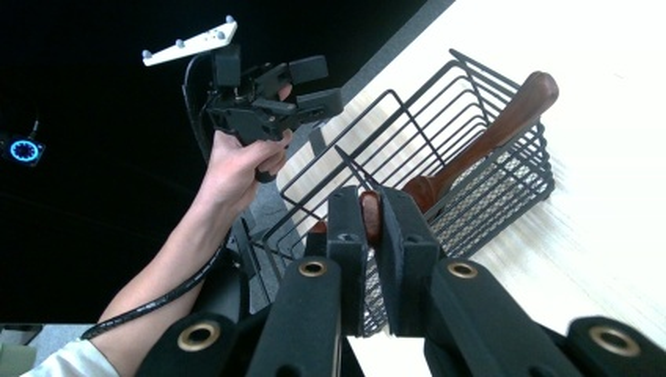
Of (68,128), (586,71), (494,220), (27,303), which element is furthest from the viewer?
(68,128)

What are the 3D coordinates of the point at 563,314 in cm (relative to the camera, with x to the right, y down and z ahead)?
(17.2, 9.4, 25.2)

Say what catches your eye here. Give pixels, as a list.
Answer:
- basket (439, 110)

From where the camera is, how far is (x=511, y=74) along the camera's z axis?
1.158 ft

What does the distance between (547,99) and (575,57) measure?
0.755ft

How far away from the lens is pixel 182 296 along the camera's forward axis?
394 mm

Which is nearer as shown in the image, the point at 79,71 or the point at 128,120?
the point at 79,71

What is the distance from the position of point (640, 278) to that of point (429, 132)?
0.719 ft

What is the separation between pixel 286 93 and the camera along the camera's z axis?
38.7 cm

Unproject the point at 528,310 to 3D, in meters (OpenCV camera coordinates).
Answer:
(0.153, 0.095, 0.265)

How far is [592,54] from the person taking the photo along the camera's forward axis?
0.314m

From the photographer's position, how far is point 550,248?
273 millimetres

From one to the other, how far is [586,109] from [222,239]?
389 mm

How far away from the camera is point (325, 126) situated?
0.483 m

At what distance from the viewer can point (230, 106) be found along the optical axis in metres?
0.309

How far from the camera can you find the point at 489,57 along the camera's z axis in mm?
377

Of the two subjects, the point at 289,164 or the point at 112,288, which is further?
the point at 112,288

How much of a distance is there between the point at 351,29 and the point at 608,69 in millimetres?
913
